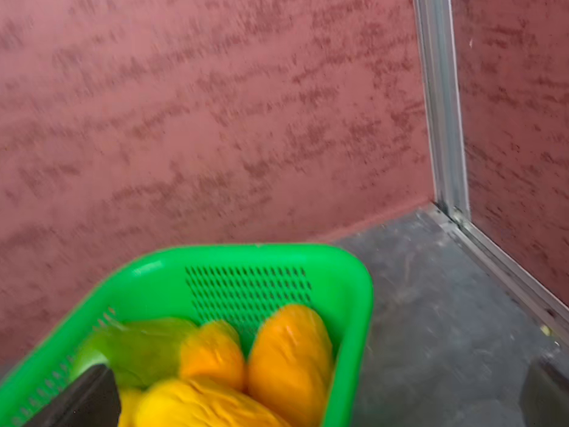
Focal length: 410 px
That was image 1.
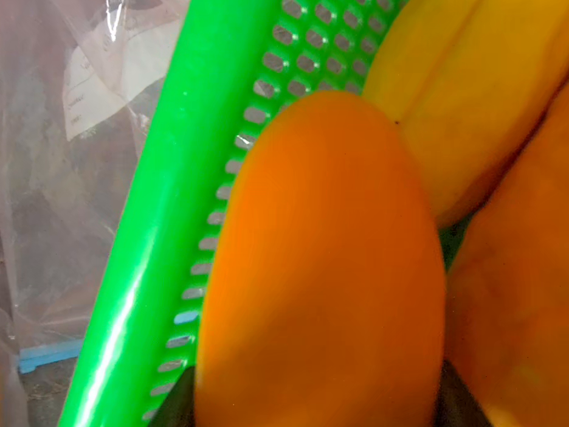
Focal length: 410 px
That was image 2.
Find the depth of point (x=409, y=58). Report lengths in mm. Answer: 111
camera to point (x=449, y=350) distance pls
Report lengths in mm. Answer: 102
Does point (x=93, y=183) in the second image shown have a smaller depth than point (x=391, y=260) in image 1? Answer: yes
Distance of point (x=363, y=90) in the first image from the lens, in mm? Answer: 494
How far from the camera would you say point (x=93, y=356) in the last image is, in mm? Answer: 116
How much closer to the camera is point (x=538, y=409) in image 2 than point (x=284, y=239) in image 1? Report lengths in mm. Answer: 475
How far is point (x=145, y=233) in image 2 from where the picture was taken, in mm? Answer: 106
